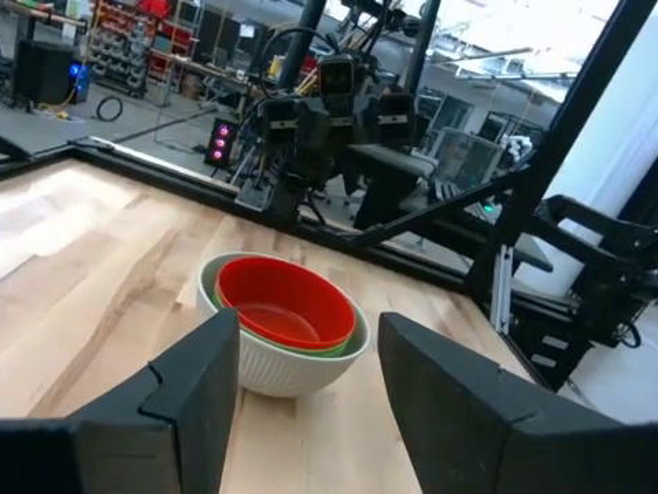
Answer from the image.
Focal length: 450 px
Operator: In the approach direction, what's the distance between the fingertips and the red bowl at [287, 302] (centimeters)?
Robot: 29.8 centimeters
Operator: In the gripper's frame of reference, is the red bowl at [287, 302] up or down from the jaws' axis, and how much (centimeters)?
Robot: down: 14.0 centimeters
